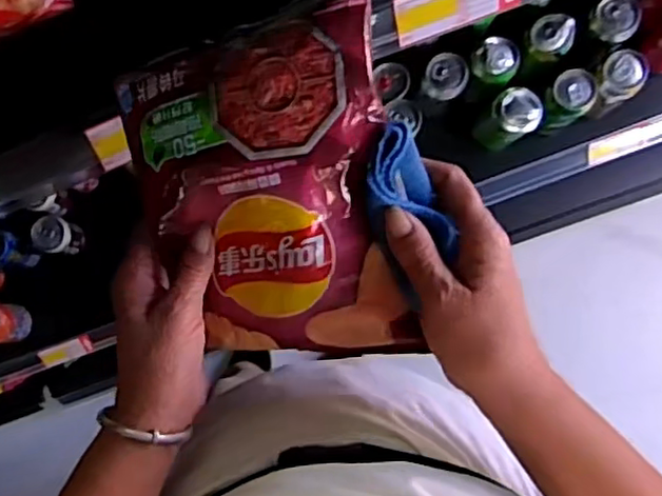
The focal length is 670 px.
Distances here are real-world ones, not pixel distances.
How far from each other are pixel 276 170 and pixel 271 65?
0.186 ft

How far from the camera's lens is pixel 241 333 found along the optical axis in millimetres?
424

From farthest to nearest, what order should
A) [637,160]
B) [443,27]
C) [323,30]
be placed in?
[637,160], [443,27], [323,30]

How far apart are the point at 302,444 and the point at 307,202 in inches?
6.29

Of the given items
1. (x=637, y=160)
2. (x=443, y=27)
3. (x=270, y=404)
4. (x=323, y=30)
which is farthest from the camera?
(x=637, y=160)

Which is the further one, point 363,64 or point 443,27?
point 443,27

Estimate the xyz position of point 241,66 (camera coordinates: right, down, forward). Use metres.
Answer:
(-0.052, -0.101, 0.381)

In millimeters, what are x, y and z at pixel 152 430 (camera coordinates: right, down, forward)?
(-104, 106, 372)

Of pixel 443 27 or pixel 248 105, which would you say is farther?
pixel 443 27

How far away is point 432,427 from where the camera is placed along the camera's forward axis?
0.460 m

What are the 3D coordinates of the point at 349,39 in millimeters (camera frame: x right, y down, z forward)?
(7, -112, 381)

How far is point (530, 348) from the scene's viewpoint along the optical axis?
0.387 m

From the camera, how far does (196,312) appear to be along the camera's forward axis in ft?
1.287

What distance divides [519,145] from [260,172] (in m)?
0.812

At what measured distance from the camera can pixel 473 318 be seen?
37.3cm

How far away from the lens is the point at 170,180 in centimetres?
39.9

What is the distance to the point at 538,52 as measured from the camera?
1020mm

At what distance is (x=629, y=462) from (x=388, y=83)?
67.4 cm

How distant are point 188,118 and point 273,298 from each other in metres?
0.118

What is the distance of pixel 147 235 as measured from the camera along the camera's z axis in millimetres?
415

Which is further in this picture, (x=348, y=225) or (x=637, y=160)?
(x=637, y=160)

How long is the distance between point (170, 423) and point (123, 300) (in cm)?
8.1

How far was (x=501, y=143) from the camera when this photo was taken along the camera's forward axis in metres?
1.068
